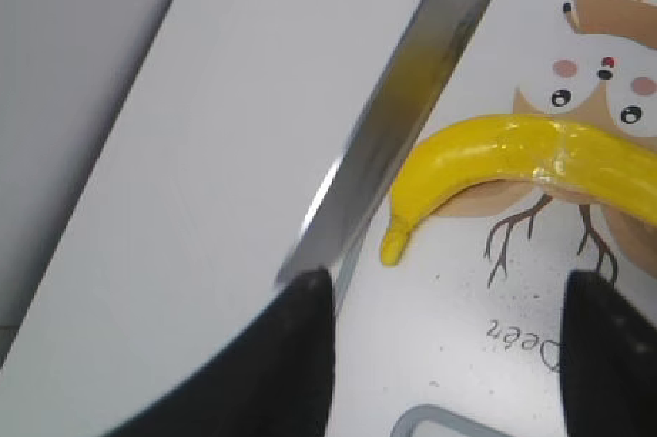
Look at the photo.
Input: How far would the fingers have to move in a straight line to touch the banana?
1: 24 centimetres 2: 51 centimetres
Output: 1
